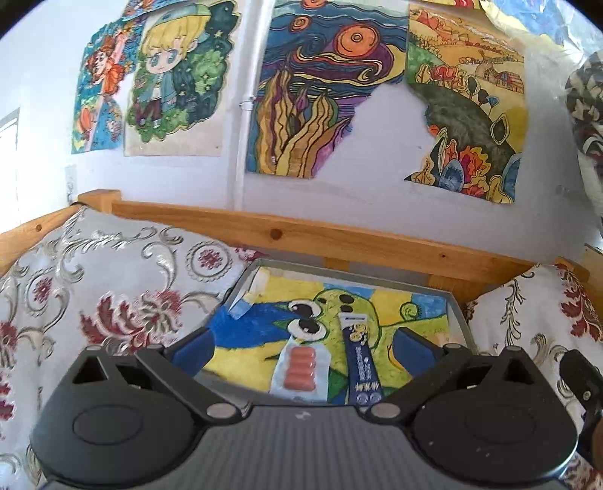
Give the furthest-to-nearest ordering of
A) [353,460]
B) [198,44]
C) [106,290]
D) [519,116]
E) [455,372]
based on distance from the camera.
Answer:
[198,44] → [519,116] → [106,290] → [455,372] → [353,460]

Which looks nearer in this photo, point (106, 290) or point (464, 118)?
point (106, 290)

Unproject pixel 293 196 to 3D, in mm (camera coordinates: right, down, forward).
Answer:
(-19, -120, 508)

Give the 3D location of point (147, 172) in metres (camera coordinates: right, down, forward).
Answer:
(-0.349, -0.197, 0.527)

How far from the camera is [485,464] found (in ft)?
0.114

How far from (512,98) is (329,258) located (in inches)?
19.42

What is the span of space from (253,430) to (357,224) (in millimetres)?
482

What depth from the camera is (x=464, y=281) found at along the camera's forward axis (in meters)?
0.440

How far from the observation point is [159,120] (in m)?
0.479

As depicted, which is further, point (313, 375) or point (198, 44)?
point (198, 44)

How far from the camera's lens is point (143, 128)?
1.604 feet

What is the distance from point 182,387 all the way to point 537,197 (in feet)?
2.147

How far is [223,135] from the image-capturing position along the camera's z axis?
479 millimetres

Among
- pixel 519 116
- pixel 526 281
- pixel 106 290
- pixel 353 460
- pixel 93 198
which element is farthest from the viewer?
pixel 93 198

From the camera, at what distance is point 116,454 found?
1.44 inches

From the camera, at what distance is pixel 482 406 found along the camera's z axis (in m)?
0.052

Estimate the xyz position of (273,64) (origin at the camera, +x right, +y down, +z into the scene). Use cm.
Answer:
(-5.6, -36.2, 41.7)

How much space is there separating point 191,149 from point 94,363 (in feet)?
1.718

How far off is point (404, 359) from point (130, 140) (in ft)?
2.196

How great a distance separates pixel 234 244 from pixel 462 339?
0.409m

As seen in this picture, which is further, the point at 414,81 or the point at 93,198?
the point at 93,198

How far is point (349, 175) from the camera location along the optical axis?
480 millimetres

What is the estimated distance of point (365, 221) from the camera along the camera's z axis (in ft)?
1.659
